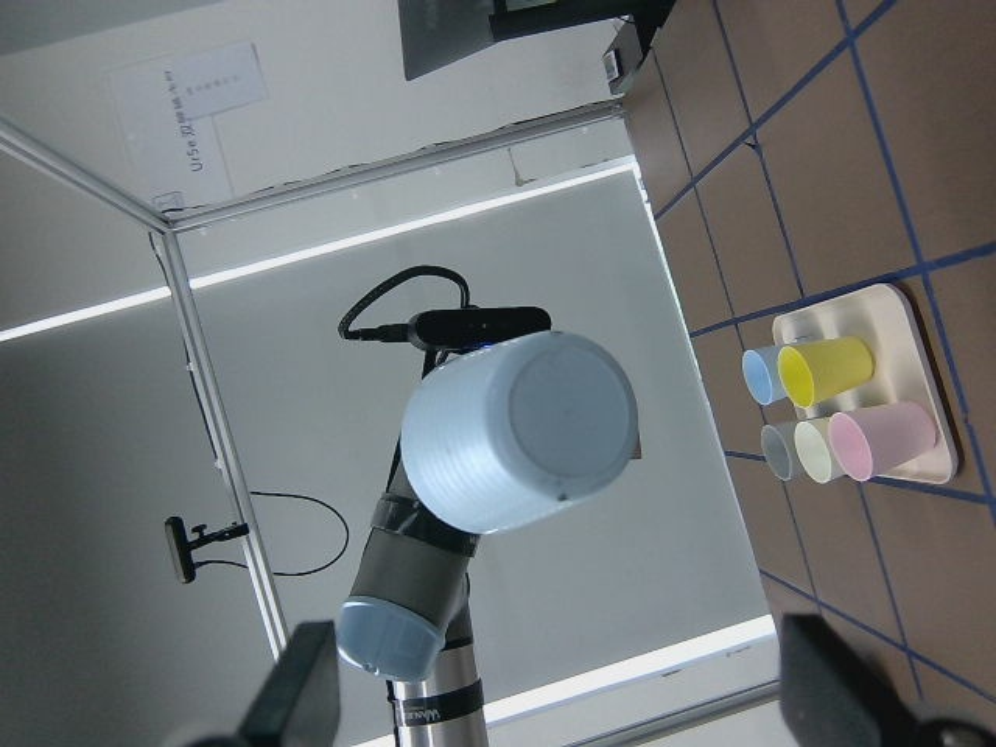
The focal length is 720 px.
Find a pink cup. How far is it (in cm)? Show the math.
Location: (873, 439)
Endpoints: (869, 407), (897, 465)
Apparent size = √((897 - 869)² + (465 - 407)²) = 64 px
Actual size ≈ 6.4 cm
Depth = focal length · actual size / apparent size = 720 · 6.4 / 64 = 72.0 cm
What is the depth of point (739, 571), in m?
2.28
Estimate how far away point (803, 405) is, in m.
0.86
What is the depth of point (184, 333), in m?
1.31
